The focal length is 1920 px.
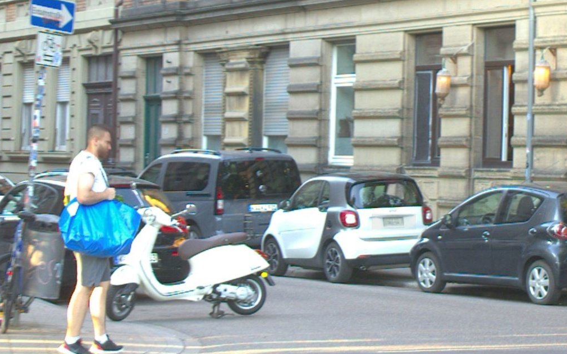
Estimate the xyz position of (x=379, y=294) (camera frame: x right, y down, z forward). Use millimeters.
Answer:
(1190, 1455, 24014)

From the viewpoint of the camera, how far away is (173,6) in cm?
4011

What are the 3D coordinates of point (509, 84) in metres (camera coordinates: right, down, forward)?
(3.57, -1.45, 30.56)

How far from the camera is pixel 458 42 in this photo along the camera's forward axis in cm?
3137

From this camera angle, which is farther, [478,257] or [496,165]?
[496,165]

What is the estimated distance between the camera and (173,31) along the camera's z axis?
40203 millimetres

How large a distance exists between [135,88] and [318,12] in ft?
26.0

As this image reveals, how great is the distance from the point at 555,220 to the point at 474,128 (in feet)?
23.9

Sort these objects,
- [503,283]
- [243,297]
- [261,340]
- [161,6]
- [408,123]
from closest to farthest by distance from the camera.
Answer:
1. [261,340]
2. [243,297]
3. [503,283]
4. [408,123]
5. [161,6]

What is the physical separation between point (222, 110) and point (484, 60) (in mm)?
9613

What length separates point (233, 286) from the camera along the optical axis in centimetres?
1945

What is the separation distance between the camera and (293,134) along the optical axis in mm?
36438

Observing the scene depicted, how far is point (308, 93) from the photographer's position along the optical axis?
35.5 m

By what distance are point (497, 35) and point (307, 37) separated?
586 cm

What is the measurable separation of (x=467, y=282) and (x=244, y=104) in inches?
527

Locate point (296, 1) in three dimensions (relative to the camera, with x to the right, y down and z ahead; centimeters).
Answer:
(24, -321, 3554)

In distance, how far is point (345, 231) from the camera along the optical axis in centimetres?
2701

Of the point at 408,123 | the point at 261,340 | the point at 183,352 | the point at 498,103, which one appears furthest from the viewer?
the point at 408,123

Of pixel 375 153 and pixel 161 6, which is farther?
pixel 161 6

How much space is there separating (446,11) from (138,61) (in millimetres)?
11872

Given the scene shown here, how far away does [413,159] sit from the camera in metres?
32.4

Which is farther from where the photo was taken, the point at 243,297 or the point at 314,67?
the point at 314,67

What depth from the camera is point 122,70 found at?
43277 millimetres
